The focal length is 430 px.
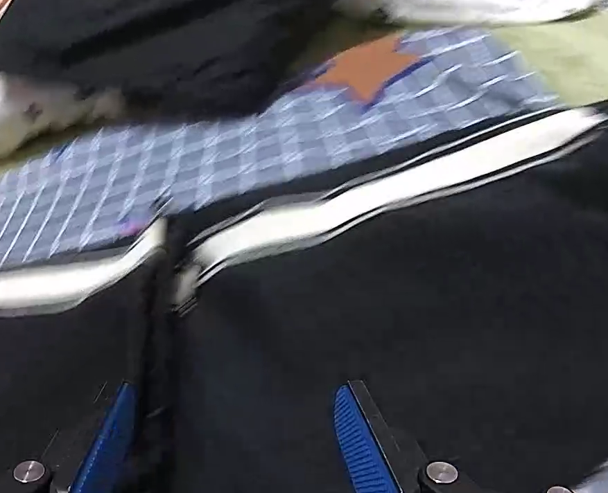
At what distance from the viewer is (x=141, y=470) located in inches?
6.87

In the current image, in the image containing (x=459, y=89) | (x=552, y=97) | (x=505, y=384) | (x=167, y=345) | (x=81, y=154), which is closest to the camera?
(x=505, y=384)

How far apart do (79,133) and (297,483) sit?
63.0 centimetres

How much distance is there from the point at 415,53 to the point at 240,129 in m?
0.224

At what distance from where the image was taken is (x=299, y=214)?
0.989ft

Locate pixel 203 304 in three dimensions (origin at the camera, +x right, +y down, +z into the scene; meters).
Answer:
(-0.063, 0.037, 0.264)

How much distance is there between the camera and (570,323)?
0.604 ft

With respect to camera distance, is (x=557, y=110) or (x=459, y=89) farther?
(x=459, y=89)

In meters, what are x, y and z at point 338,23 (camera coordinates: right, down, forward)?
(0.068, -0.365, 0.635)

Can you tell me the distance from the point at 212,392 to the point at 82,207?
31.0cm

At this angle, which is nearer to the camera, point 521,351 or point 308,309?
point 521,351

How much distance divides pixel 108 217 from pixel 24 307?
0.458 feet

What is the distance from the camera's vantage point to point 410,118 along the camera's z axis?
15.43 inches

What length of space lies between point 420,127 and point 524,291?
215 mm

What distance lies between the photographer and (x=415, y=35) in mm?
479

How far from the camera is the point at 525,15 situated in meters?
0.551

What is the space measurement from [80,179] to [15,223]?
0.102 metres

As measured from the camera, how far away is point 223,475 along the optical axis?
181mm

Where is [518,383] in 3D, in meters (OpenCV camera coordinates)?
(0.103, 0.061, 0.176)

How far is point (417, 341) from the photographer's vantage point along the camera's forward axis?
0.210 m

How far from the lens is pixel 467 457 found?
16.1cm

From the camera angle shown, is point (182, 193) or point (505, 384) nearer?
point (505, 384)

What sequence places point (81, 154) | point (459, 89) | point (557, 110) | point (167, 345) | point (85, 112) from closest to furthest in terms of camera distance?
point (167, 345)
point (557, 110)
point (459, 89)
point (81, 154)
point (85, 112)
